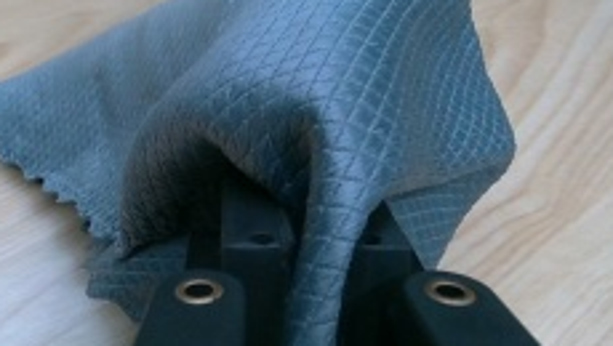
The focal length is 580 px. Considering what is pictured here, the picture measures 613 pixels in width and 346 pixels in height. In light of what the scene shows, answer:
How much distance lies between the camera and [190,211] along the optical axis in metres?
0.116

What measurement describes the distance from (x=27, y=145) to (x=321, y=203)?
0.136 m

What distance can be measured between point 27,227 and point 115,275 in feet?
0.138

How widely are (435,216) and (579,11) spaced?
22.1 centimetres

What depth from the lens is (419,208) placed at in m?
0.117

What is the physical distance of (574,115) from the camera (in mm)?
254

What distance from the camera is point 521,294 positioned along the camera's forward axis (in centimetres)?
19.9

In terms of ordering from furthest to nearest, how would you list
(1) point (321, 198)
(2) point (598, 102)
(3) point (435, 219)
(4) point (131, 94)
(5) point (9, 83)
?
(2) point (598, 102) > (5) point (9, 83) > (4) point (131, 94) > (3) point (435, 219) > (1) point (321, 198)

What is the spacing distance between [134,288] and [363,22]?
9.3 cm

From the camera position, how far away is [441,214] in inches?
4.91

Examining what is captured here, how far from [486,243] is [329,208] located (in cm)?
14.2

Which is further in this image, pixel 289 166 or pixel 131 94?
pixel 131 94

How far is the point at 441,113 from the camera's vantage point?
113mm

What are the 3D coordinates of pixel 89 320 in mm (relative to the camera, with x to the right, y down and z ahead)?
(-62, 43, 160)

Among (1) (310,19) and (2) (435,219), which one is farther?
(2) (435,219)

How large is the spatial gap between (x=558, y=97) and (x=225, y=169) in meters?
0.202

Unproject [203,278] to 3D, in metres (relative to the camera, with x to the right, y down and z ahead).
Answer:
(-0.013, 0.013, 0.072)

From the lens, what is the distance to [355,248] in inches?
3.17

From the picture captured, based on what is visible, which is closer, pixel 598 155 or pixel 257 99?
pixel 257 99

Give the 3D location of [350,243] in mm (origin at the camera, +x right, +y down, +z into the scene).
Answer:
(6, 9, 79)

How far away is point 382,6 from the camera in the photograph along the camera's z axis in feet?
0.299

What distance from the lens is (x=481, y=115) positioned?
12.2 cm

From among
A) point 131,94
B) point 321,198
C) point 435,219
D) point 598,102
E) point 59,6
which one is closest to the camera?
point 321,198
